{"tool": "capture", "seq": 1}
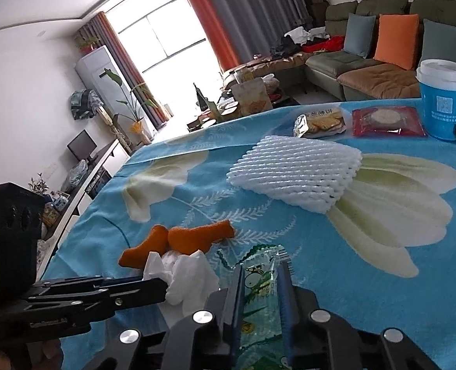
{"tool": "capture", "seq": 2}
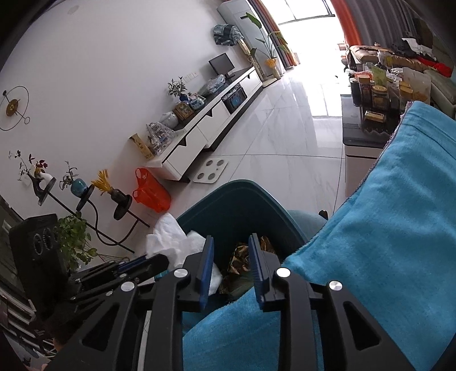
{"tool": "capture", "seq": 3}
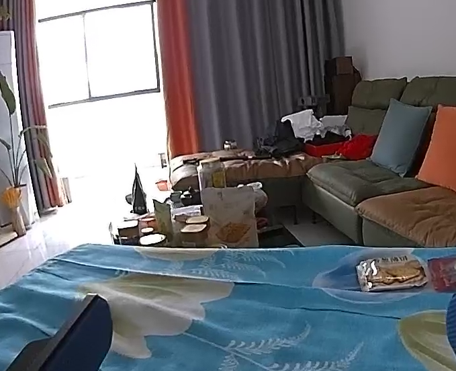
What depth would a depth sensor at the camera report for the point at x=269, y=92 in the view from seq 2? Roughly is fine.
~78 inches
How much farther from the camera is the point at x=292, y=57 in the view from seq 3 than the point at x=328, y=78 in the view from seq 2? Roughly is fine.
70 inches
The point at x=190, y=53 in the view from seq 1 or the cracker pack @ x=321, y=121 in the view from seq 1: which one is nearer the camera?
the cracker pack @ x=321, y=121 in the view from seq 1
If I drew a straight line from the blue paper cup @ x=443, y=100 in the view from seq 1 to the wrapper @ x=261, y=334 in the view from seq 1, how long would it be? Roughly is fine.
~9 inches
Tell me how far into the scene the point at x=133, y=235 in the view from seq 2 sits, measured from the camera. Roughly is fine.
~55 inches
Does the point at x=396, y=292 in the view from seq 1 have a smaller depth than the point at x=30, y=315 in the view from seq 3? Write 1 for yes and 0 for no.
1
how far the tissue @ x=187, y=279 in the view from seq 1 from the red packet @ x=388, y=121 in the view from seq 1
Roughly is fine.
~9 inches
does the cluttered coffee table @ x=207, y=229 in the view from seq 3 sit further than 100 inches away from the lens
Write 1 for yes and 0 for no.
0
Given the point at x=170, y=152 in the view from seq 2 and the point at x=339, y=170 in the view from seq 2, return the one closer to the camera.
the point at x=339, y=170 in the view from seq 2
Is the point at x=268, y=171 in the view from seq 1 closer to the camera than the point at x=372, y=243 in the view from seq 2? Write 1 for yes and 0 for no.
0
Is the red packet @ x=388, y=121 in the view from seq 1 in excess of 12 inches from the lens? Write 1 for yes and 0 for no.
0
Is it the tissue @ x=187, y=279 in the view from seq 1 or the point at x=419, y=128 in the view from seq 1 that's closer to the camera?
the tissue @ x=187, y=279 in the view from seq 1
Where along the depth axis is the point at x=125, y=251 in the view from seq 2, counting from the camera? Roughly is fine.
~52 inches
